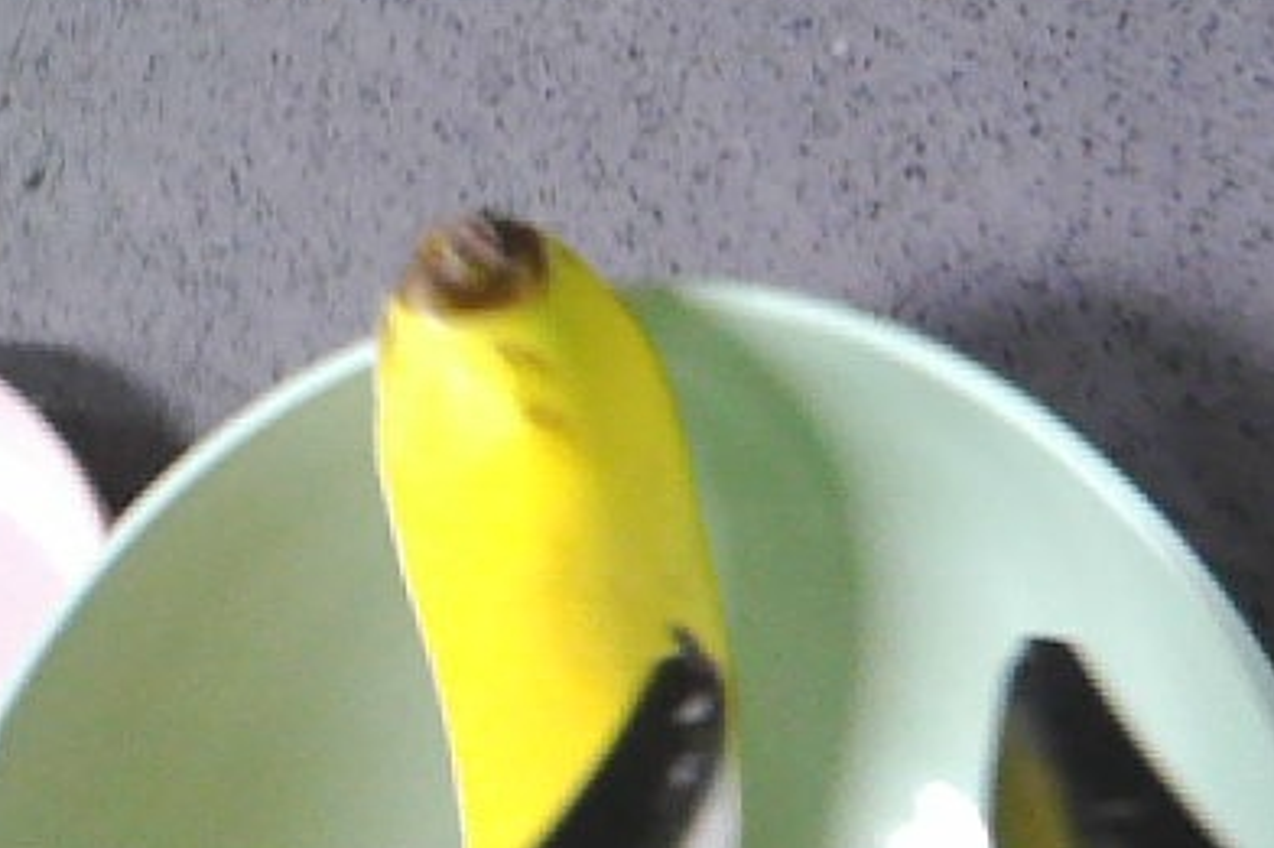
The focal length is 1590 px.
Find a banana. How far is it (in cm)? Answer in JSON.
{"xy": [531, 440], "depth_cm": 19.1}
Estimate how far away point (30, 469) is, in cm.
33.7
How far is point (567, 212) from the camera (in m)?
0.340
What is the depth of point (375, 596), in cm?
25.4
